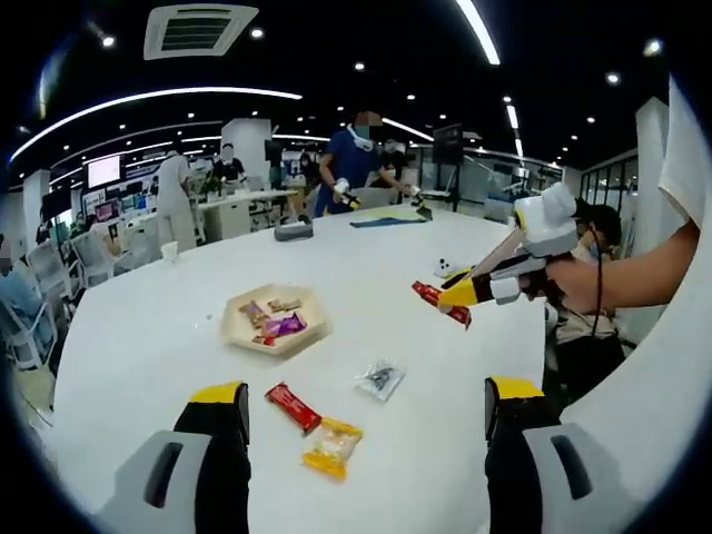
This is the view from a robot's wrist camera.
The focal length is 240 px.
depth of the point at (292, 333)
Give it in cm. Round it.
40 centimeters.
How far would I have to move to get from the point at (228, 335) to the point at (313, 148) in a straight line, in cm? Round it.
615 centimeters.
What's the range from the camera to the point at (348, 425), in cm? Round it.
24 centimeters.
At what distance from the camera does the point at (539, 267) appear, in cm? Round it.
20 centimeters.
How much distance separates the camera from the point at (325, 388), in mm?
301 millimeters.
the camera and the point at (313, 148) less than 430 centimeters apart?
No.
